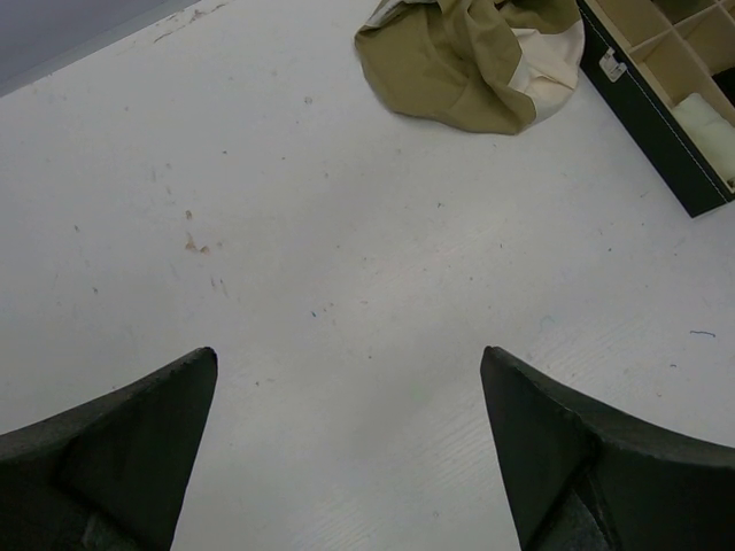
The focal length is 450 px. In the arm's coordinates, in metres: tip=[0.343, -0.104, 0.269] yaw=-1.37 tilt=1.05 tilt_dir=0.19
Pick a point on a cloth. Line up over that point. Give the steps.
Cloth: at (476, 66)
Spot straight below the gripper: (357, 366)
Error right in the image ≈ 0.117 m
Error up in the image ≈ 0.294 m
Image right, in the arm's axes = (cos(yaw), sin(yaw)) = (cos(-1.37), sin(-1.37)) = (0.199, -0.980)
Image up, in the arm's axes = (-sin(yaw), cos(yaw)) = (0.980, 0.199)
Move = error right × image right + error up × image up = 0.117 × (0.199, -0.980) + 0.294 × (0.980, 0.199) = (0.311, -0.056) m
Goal = tip + move = (0.343, -0.104) + (0.311, -0.056) = (0.654, -0.160) m
Distance to move = √(0.311² + (-0.056)²) = 0.316 m
Lined up before moving (within 0.02 m)? 0.316 ≥ 0.02, so no
